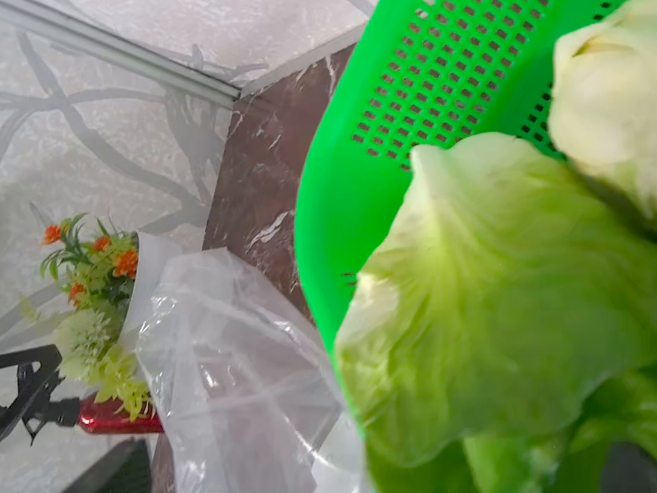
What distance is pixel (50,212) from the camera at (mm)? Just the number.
693

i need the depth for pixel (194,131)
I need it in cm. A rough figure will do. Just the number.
78

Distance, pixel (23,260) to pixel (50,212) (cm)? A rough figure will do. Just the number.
7

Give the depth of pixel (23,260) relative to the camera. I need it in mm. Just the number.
685

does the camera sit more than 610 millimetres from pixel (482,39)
No

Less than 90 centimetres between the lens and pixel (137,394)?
Yes

